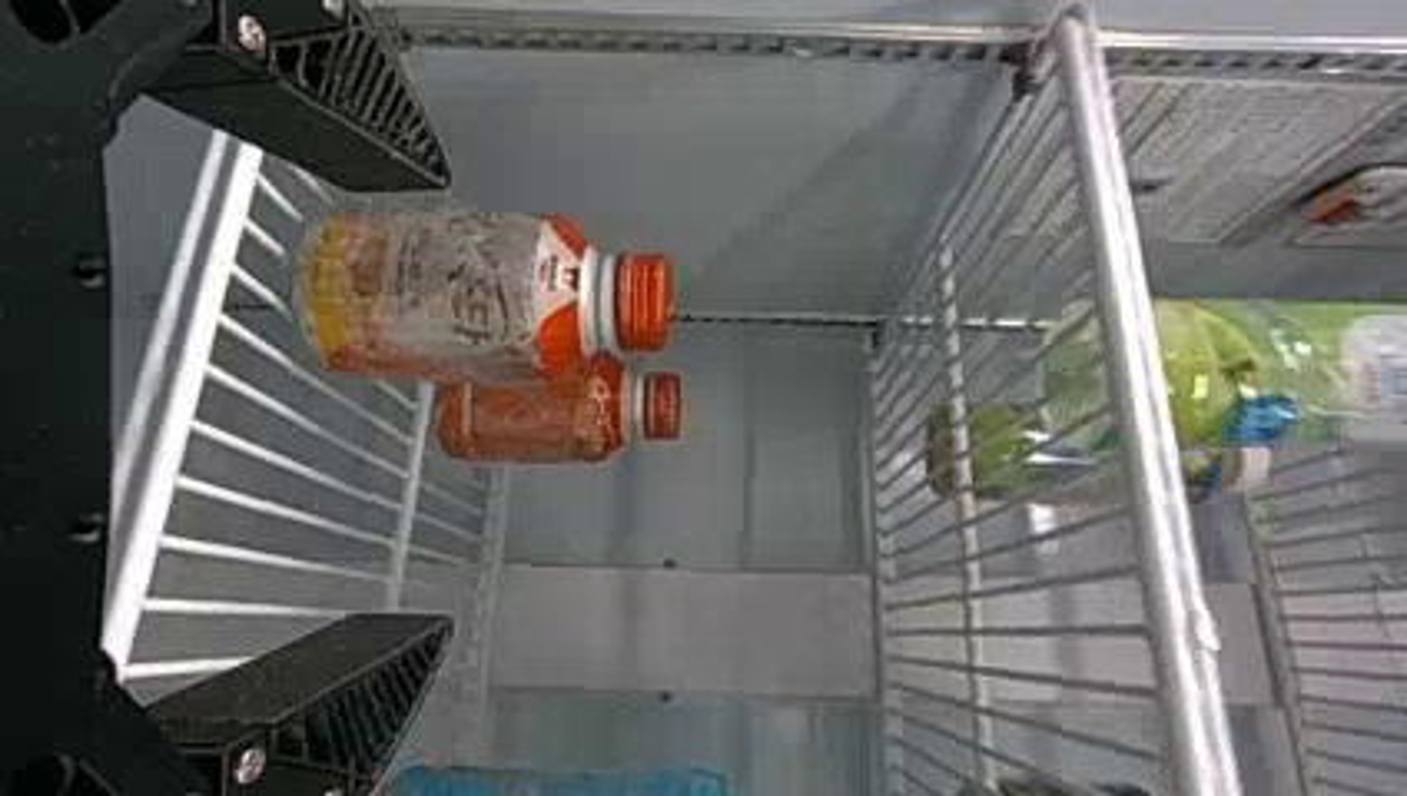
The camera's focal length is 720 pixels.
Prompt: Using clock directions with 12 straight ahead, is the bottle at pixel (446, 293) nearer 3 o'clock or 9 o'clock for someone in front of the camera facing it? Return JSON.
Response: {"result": "3 o'clock"}

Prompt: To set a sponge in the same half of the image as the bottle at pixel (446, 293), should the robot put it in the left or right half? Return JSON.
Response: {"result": "left"}

